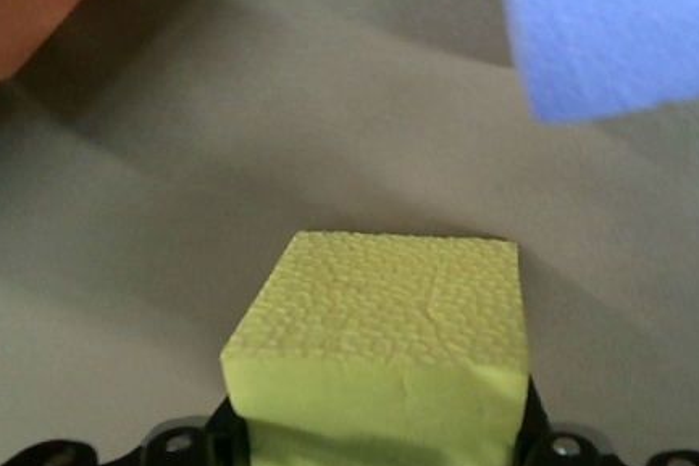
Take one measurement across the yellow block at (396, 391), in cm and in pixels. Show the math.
Physical size: about 5.8 cm
Opposite edges: (228, 391), (525, 391)
Size in the image = 525 - 228 = 297 px
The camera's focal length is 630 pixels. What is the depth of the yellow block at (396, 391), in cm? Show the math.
Distance from the camera = focal length * physical size / size in the image = 630 * 5.8 / 297 = 12.3 cm
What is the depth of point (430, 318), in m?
0.132
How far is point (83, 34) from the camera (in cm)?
16.2
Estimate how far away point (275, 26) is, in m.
0.157
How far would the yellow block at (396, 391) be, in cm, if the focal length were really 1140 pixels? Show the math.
Distance from the camera = focal length * physical size / size in the image = 1140 * 5.8 / 297 = 22.3 cm
